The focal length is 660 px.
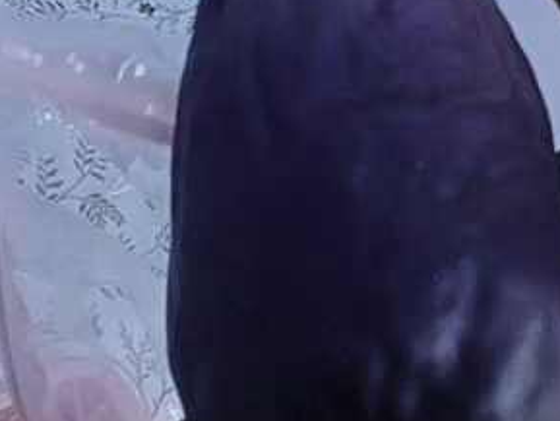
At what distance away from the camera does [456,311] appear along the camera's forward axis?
71mm

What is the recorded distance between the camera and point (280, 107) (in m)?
0.077

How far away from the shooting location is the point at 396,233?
7.2 centimetres

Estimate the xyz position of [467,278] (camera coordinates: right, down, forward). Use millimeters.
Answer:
(21, 8, 71)

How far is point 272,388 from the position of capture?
0.077 meters

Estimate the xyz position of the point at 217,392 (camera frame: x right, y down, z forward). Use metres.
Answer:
(-0.008, 0.023, 0.080)

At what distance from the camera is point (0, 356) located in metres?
0.332

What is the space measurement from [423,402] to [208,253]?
3.1 centimetres

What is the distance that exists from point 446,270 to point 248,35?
37 mm

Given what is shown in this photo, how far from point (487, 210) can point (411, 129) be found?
1.3 centimetres

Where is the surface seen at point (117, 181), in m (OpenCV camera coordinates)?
(-0.107, -0.017, 0.428)

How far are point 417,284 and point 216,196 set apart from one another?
26mm

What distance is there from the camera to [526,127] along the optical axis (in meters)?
0.077

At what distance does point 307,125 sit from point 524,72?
30 millimetres

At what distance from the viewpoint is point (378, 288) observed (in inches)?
2.82

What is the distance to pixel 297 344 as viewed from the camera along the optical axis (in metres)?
0.075

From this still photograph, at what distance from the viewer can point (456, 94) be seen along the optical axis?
7.4 cm
